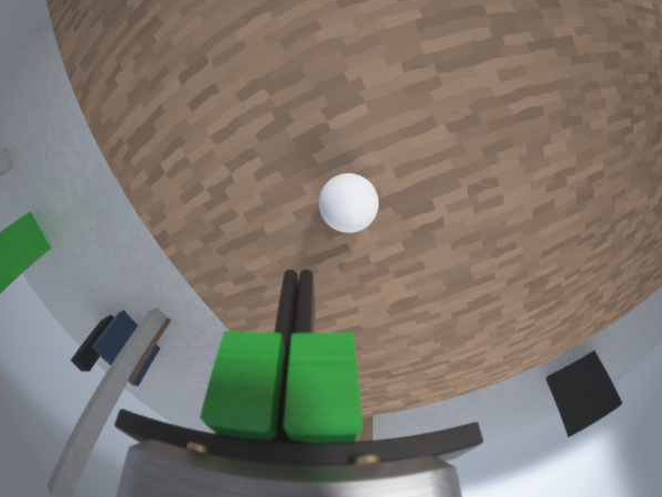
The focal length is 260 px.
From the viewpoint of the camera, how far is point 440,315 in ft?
0.814

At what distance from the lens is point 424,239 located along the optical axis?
206 millimetres

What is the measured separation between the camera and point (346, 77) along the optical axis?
0.148m

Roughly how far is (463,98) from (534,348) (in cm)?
33.8

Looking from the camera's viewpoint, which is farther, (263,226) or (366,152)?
(263,226)

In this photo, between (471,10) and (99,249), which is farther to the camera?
(99,249)

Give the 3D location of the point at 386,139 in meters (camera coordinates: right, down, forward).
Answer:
(0.038, -0.075, 0.168)

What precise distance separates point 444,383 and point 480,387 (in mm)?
75

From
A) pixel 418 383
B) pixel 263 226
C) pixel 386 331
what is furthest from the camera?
pixel 418 383

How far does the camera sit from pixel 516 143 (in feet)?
0.510

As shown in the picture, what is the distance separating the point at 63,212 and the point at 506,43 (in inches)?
95.09

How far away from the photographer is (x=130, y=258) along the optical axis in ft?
4.523

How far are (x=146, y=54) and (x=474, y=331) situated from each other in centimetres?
42.1

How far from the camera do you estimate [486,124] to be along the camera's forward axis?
0.153 m

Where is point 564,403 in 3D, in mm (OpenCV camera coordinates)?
(2167, 1431, 1451)

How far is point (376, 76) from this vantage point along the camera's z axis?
0.146m

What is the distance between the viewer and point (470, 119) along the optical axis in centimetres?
15.3
